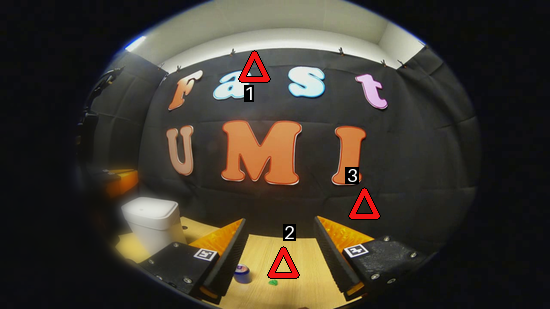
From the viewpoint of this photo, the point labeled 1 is 24.8 inches away.
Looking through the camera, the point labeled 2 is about 16.7 inches away.
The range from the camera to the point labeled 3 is 21.6 inches.
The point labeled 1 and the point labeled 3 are 41.0 inches apart.
